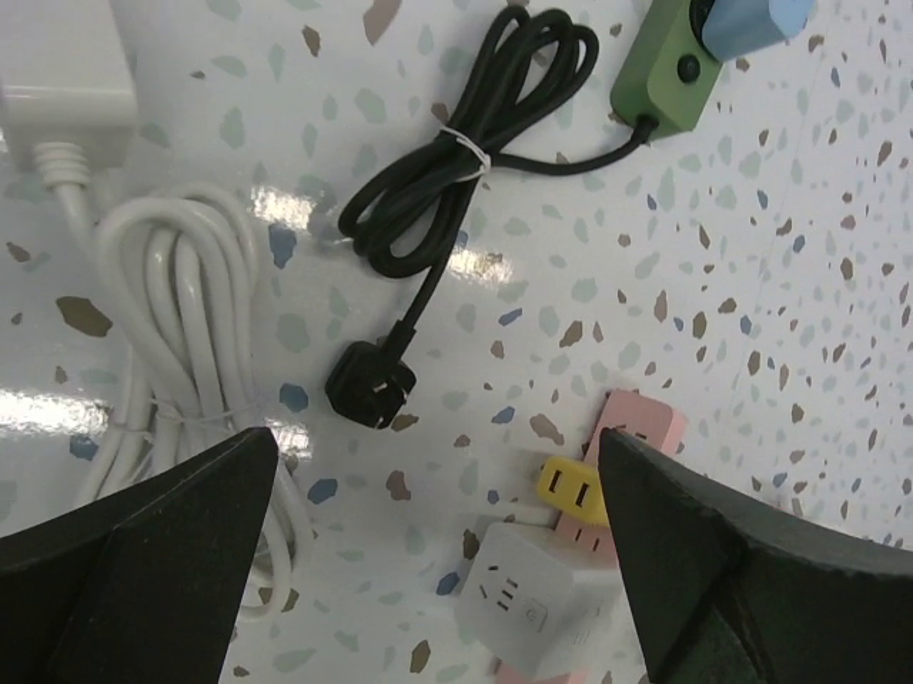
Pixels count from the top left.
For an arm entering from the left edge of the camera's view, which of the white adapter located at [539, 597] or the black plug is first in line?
the black plug
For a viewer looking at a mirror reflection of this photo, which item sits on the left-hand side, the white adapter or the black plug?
the white adapter
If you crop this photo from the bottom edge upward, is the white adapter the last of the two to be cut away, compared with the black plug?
no
